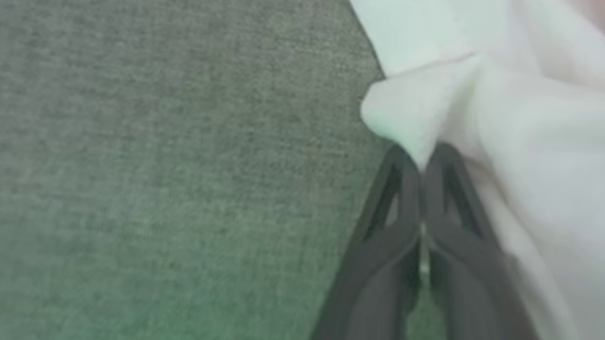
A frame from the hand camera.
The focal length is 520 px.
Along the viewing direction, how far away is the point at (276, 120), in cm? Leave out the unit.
9.9
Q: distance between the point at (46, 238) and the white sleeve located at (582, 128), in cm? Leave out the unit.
9.4
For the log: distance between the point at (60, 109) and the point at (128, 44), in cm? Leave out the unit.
1.6
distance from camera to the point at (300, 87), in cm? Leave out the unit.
9.8
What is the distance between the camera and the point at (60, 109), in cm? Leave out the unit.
10.1
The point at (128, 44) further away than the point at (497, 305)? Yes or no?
yes
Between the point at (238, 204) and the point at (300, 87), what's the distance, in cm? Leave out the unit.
2.3
